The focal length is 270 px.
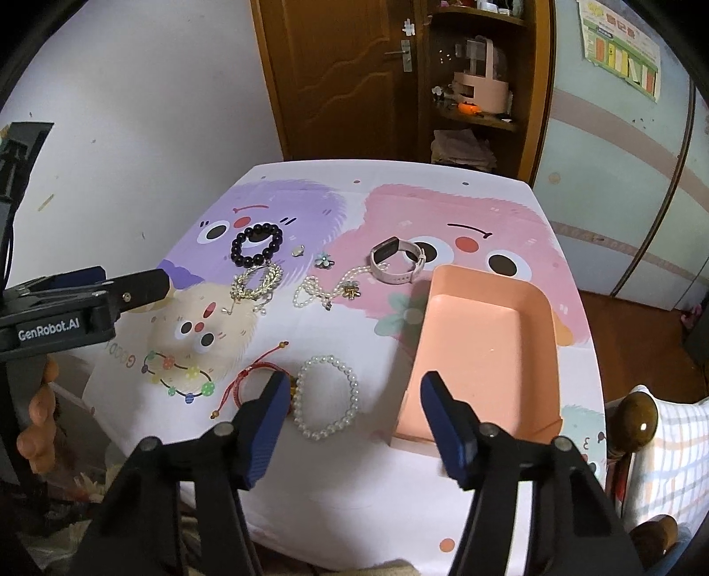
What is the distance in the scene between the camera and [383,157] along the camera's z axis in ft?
4.782

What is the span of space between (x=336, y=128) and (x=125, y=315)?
1.499m

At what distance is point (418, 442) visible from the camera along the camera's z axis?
163 millimetres

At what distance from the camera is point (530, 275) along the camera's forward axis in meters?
0.307

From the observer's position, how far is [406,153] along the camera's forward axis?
4.613 ft

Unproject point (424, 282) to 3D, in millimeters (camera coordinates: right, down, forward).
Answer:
(81, -28, 312)

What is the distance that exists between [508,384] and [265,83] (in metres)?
1.765

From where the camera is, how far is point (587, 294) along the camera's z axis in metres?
1.063

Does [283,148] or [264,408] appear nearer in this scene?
[264,408]

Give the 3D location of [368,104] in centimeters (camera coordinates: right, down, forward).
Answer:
(7.1, -110.9, 119.5)

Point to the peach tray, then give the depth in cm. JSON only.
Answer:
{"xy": [484, 354], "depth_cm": 24.4}

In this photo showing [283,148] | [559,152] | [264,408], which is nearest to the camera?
[264,408]

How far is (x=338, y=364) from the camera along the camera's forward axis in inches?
10.04

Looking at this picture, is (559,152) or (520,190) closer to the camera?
(520,190)

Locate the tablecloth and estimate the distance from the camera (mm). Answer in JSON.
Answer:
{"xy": [487, 208], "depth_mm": 409}

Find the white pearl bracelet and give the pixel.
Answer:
[326, 396]

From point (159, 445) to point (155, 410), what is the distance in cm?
24.7

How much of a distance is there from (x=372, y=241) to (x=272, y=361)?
0.208 m

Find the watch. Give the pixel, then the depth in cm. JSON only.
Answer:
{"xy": [396, 262], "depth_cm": 33.8}

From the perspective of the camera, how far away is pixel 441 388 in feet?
0.315

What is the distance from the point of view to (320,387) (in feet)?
0.796
